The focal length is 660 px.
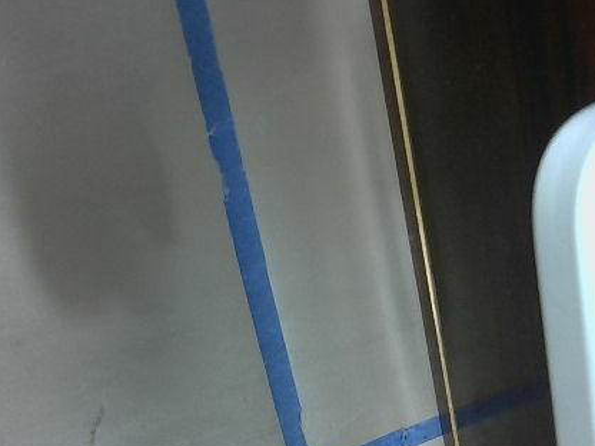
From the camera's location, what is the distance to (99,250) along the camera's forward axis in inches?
9.40

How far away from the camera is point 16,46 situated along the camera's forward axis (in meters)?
0.224

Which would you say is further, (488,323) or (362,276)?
(362,276)

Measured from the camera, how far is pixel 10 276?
0.232 meters

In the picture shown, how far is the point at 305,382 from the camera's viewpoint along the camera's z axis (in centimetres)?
26.6

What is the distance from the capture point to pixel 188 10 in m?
0.236

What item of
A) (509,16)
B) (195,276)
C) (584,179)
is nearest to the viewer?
(584,179)

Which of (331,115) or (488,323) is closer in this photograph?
(488,323)

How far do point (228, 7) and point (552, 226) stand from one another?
0.543 ft

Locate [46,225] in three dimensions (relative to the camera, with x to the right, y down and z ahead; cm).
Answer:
(-8.4, 0.1, 23.3)

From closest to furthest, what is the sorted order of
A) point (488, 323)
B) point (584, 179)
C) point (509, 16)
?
1. point (584, 179)
2. point (509, 16)
3. point (488, 323)

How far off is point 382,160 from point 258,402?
0.108 metres

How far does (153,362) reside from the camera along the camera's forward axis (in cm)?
24.9

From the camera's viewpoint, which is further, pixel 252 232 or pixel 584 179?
pixel 252 232

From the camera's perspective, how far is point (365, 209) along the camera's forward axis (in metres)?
0.263

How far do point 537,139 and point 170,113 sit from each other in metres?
0.128

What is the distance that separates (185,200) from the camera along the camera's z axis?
244 mm

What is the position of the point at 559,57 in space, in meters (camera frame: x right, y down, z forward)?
(0.061, -0.039, 0.152)

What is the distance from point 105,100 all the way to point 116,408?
4.34 inches

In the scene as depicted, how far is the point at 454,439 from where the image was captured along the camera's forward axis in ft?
0.917

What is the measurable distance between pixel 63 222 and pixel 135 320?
0.043 meters

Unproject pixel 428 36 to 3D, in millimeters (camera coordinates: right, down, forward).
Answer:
(43, -61, 215)

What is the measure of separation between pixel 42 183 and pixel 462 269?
147mm
